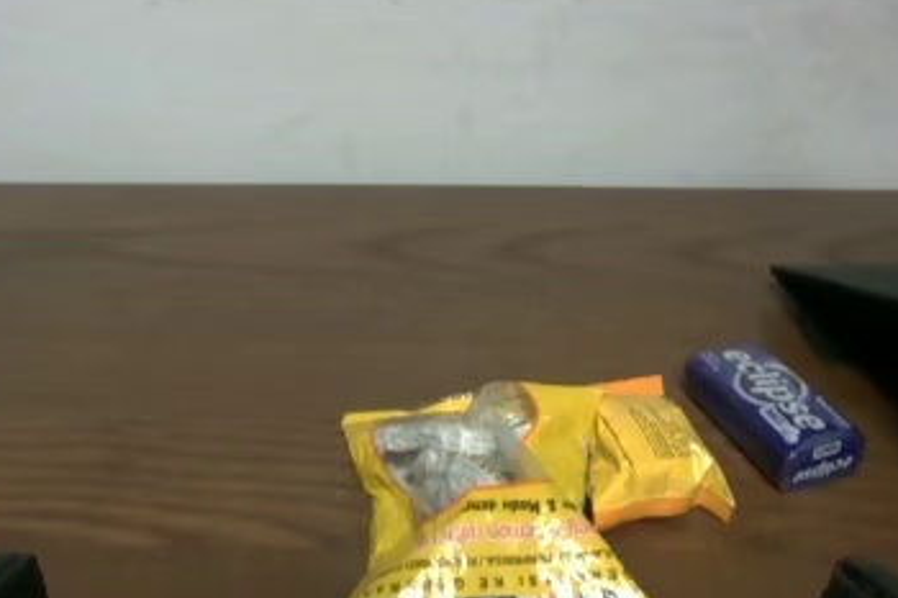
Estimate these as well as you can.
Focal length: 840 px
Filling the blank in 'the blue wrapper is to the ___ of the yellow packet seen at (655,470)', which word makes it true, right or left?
right

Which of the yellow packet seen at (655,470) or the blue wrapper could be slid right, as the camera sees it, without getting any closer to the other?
the blue wrapper

